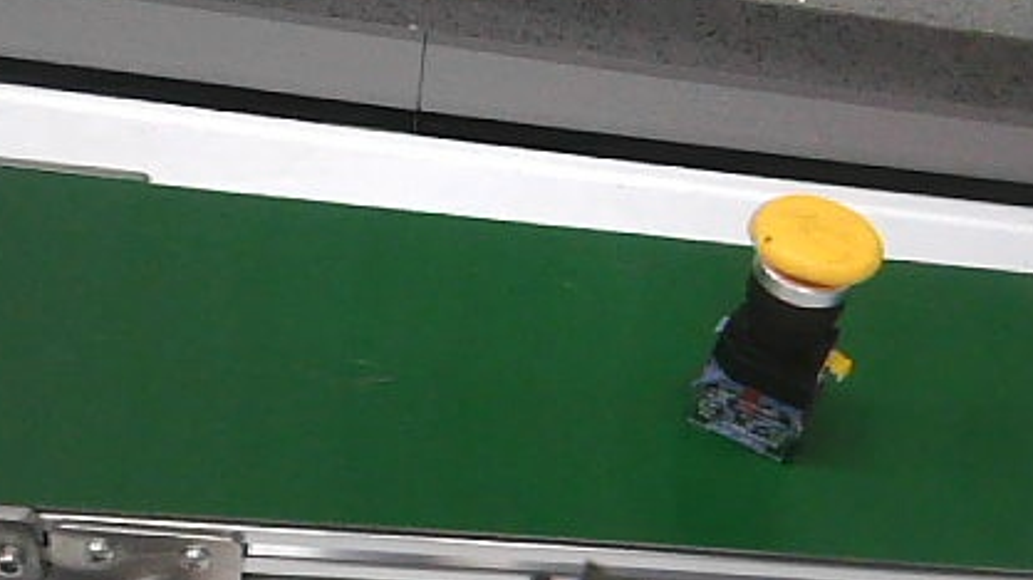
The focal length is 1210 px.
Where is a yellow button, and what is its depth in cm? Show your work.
Pixel: (813, 241)
Edge pixels: (754, 241), (880, 241)
Size in pixels = 880 - 754 = 126 px
Actual size ≈ 3.6 cm
Distance from the camera = focal length · actual size / size in pixels = 1210 · 3.6 / 126 = 34.6 cm
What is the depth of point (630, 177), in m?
0.605
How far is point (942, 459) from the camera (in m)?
0.388
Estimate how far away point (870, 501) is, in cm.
37.0
